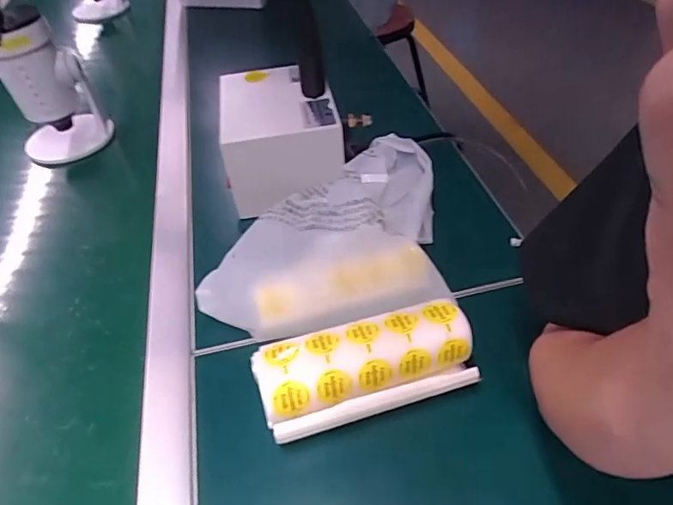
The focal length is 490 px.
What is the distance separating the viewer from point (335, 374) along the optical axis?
1.184 feet

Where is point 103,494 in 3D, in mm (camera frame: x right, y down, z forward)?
(-173, 179, 366)

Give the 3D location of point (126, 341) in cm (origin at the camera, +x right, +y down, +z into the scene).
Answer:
(-19.6, 8.3, 46.1)

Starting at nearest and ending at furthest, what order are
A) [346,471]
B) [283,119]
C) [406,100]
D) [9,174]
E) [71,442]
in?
1. [346,471]
2. [71,442]
3. [283,119]
4. [406,100]
5. [9,174]

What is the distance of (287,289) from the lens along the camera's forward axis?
0.45 meters

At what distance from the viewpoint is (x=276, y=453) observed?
0.37 metres

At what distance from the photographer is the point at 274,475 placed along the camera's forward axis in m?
0.36

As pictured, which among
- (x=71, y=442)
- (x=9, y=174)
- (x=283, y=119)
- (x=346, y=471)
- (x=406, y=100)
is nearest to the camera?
(x=346, y=471)

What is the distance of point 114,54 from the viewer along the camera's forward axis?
1.17m

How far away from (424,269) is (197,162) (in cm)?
61.3

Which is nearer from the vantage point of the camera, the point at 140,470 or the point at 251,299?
the point at 140,470

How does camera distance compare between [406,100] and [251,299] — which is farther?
[406,100]

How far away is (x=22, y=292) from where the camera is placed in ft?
1.72

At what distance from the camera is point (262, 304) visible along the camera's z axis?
44.2 centimetres

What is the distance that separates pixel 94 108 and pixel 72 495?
0.56 m

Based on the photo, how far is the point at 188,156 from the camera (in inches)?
25.38

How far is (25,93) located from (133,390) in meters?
0.45

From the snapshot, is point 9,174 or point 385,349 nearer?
point 385,349

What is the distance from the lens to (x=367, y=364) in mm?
365

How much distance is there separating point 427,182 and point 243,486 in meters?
0.35

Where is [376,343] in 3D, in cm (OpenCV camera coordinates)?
(3.0, 6.8, 37.2)

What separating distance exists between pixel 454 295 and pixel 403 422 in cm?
14.4

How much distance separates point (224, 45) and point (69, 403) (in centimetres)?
83.0
